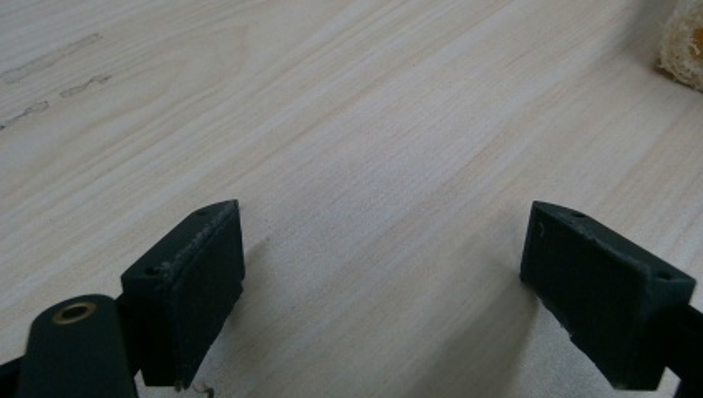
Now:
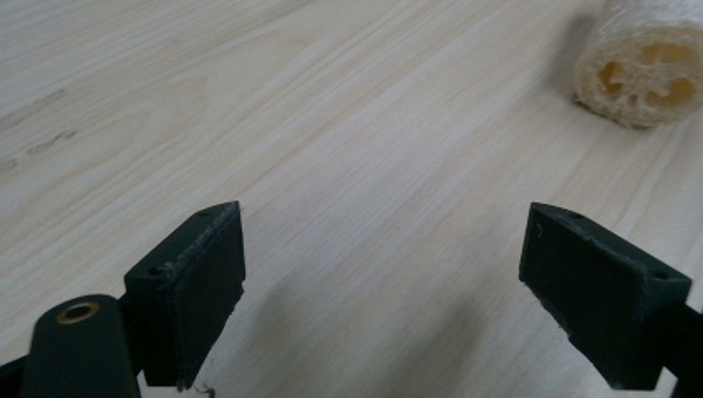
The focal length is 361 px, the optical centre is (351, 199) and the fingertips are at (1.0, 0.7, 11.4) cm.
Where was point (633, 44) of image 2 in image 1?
out of view
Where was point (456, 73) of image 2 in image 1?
[520, 34]
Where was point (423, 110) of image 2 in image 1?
[482, 71]
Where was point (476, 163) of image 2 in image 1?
[542, 130]
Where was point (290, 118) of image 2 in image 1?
[338, 72]
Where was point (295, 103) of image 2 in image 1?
[343, 57]
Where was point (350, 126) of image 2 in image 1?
[402, 84]
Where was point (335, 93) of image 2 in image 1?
[387, 49]
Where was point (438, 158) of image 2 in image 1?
[499, 123]
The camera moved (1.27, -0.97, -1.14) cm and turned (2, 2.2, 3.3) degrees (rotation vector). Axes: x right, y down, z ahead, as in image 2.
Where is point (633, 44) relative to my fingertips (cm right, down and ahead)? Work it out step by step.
In image 1: out of view, so can't triangulate
Depth by eye ≈ 12.8 cm
Right of the camera = (x - centre x) * depth / focal length = (633 - 351) * 12.8 / 361 = 10.0 cm
Down from the camera = (y - centre y) * depth / focal length = (44 - 199) * 12.8 / 361 = -5.5 cm
Offset = (right, down, depth) - fingertips = (10.0, -5.5, 12.8) - (1.0, 0.7, 11.4) = (9.0, -6.2, 1.4) cm
Between the fingers? no
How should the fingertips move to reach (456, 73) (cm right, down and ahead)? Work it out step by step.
In image 1: (520, 34)
Lens distortion: small
With the camera's turn undone = (520, 34) rotated by (-2, -2.2, -3.3) degrees = (492, 43)
Disparity in x = 492 - 456 = 36 px
Pixels from centre = 492 - 351 = 141 px
Depth = (focal length * move right - pixels from centre * move ahead) / disparity = (361 * 1.27 - 141 * (-1.14)) / 36 = (458.47 - (-160.74)) / 36 = 619.21 / 36 = 17.2 cm
Right of the camera = (x - centre x) * depth / focal length = (456 - 351) * 17.2 / 361 = 5.0 cm
Down from the camera = (y - centre y) * depth / focal length = (73 - 199) * 17.2 / 361 = -6.0 cm
Offset = (right, down, depth) - fingertips = (5.0, -6.0, 17.2) - (1.0, 0.7, 11.4) = (4.0, -6.7, 5.8) cm
Between the fingers? no
